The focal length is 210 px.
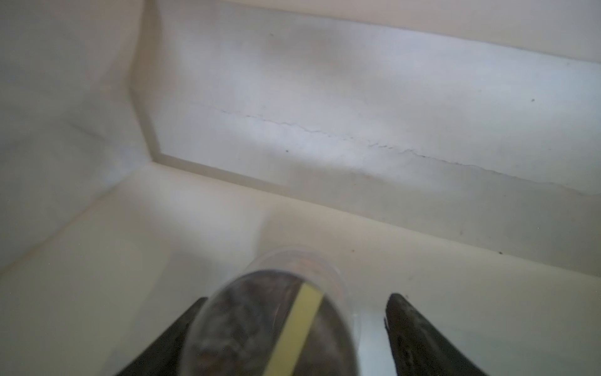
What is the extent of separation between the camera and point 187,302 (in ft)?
0.516

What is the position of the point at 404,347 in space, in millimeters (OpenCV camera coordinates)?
(40, 57, 80)

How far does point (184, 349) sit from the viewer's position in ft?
0.235

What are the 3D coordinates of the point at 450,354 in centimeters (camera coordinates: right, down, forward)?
(4.5, 4.6, 6.2)

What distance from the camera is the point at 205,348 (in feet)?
0.237

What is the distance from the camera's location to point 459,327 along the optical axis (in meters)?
0.132

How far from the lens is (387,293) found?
0.140 m

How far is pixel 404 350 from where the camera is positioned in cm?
8.1

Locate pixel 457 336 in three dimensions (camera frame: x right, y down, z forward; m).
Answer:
(0.100, 0.087, 0.131)

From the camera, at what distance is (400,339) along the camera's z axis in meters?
0.083

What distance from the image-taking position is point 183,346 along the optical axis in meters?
0.072

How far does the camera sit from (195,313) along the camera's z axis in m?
0.082
